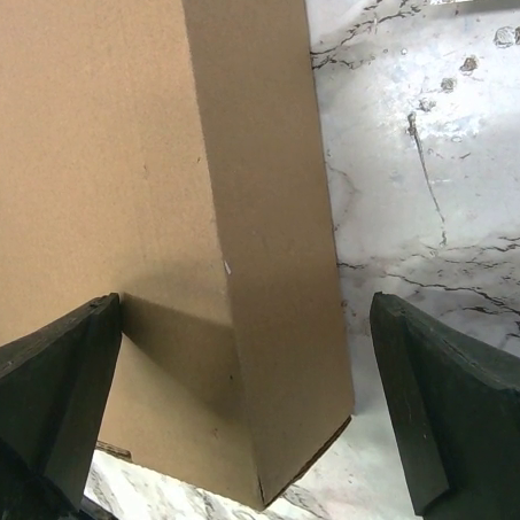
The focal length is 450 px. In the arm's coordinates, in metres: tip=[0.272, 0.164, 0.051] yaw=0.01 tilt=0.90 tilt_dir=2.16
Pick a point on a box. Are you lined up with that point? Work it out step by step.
Box: pixel (121, 121)
Going straight down, the gripper lands at: (248, 306)
Offset right in the image: about -0.024 m
Offset up in the image: about 0.059 m
Image right, in the arm's axes = (cos(yaw), sin(yaw)) = (cos(0.01), sin(0.01)) = (1.000, 0.010)
Image up, in the arm's axes = (-sin(yaw), cos(yaw)) = (-0.010, 1.000)
Move = offset right * image right + offset up * image up = -0.024 * (1.000, 0.010) + 0.059 * (-0.010, 1.000) = (-0.025, 0.059) m
New position = tip + move = (0.272, 0.164) + (-0.025, 0.059) = (0.247, 0.223) m
Distance to move = sqrt((-0.025)^2 + 0.059^2) = 0.064 m
Lined up (within 0.02 m)? 0.064 >= 0.02, so no
